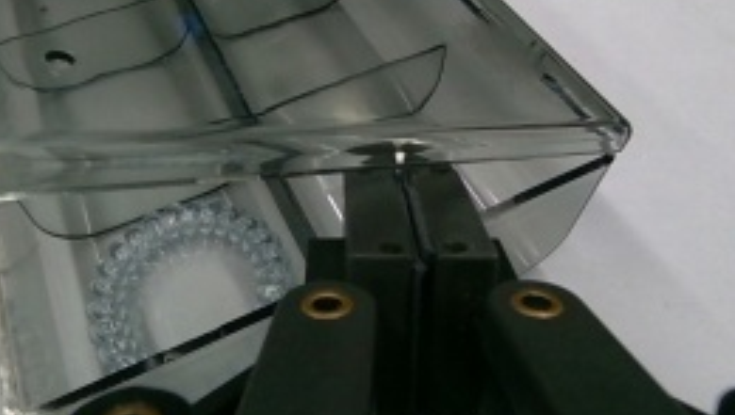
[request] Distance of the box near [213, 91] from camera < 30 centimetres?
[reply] yep
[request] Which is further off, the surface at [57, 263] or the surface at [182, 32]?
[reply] surface at [182, 32]
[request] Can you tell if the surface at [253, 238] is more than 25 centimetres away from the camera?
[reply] nope
